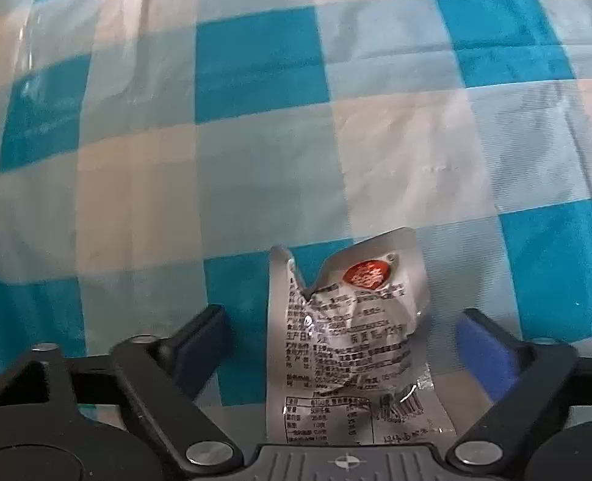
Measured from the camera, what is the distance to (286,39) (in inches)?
7.25

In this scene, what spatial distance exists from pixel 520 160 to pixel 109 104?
17.6cm

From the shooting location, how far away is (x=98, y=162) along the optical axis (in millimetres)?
181

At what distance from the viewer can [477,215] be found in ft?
0.53

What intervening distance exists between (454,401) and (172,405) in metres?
0.11

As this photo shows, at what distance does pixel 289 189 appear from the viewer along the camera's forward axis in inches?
6.65

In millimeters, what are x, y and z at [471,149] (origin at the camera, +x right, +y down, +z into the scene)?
(68, -35, 165)

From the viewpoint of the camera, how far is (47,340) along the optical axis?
0.550 feet

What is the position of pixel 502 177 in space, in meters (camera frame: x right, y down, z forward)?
(0.079, -0.024, 0.162)

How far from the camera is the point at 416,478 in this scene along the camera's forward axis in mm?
56

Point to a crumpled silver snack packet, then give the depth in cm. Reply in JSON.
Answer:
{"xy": [348, 320], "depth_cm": 14.1}

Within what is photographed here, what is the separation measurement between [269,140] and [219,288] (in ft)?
0.20

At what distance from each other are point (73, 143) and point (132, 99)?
0.03 metres

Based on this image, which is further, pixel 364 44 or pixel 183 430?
pixel 364 44

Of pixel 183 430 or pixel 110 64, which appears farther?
pixel 110 64

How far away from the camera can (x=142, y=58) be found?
19.0 centimetres

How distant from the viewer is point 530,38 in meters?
0.17

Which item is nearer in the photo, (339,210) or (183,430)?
(183,430)
